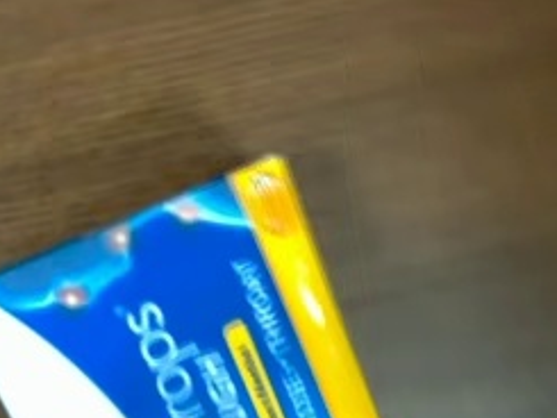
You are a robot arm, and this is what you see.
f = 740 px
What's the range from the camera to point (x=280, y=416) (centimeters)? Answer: 17
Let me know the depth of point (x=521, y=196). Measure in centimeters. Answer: 22
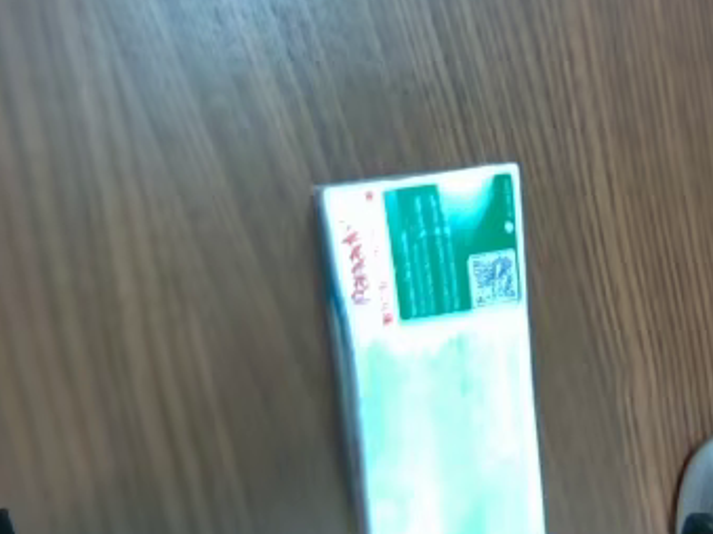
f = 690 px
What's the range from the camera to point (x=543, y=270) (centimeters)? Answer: 21
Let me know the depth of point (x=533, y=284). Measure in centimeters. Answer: 21
